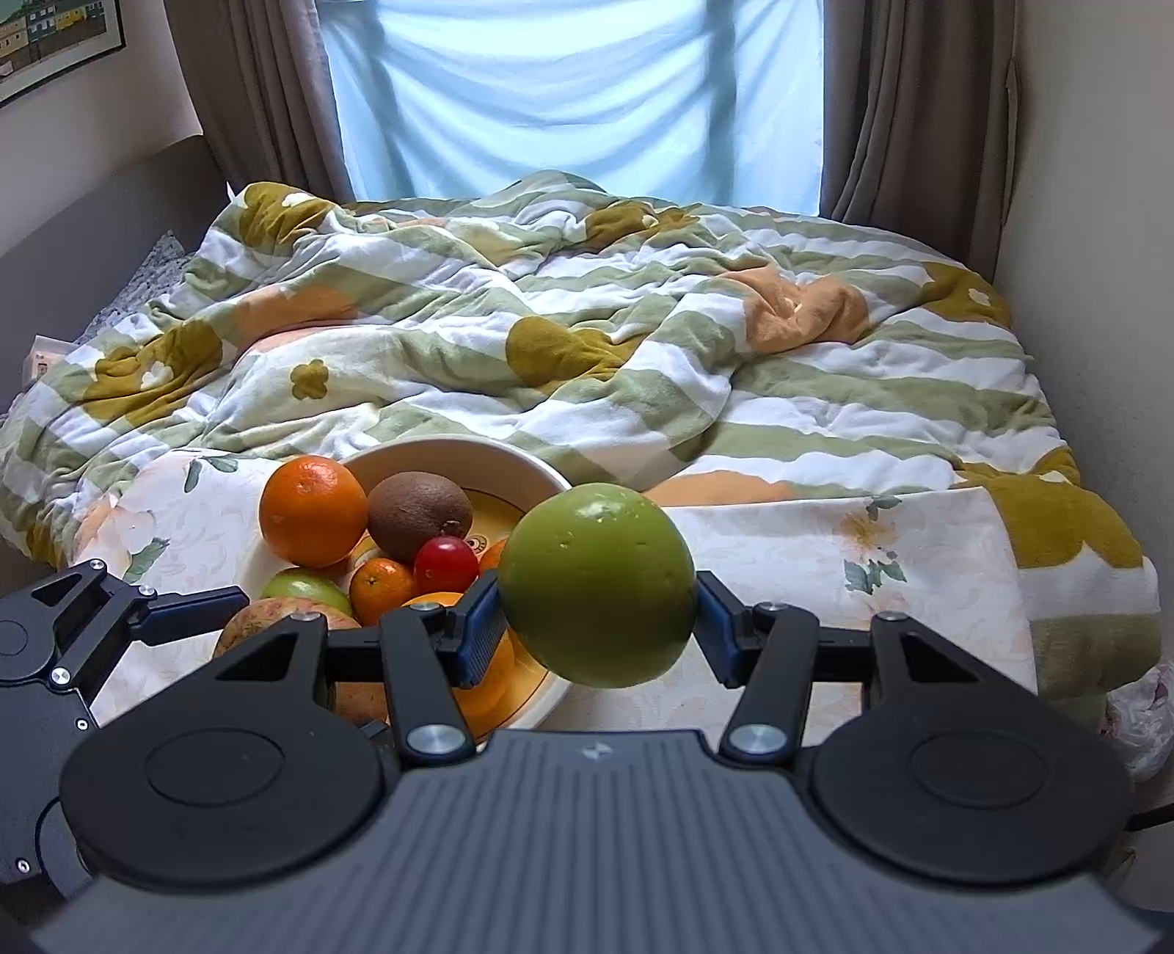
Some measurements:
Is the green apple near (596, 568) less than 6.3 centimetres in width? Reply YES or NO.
YES

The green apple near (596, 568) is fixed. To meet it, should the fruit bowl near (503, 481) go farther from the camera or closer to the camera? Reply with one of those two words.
closer

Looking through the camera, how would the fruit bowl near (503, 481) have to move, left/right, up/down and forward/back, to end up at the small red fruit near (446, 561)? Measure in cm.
left 1.5, then down 3.2, then back 6.5

